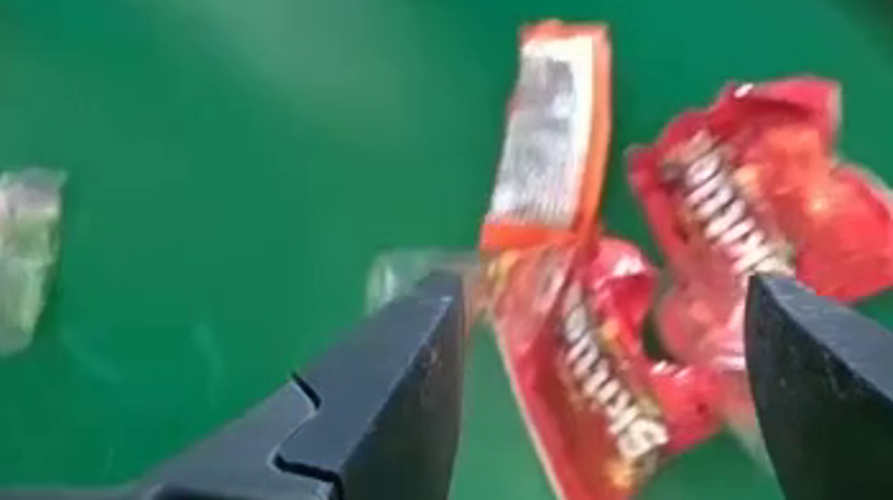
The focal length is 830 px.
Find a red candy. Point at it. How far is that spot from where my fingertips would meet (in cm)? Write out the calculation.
Where the fingertips would meet: pixel (627, 320), depth ≈ 10.9 cm
Red candy: pixel (616, 411), depth ≈ 24.3 cm
Ahead = object depth - fingertip depth = 24.3 - 10.9 = 13.4 cm
Right of the fingertips ≈ 1.0 cm
Down from the fingertips ≈ 5.0 cm
Straight-line distance = √(ahead² + right² + down²) = √(13.4² + 1.0² + 5.0²) = 14.3 cm
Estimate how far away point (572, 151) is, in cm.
26.9
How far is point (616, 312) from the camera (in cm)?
24.7
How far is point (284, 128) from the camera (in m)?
0.328
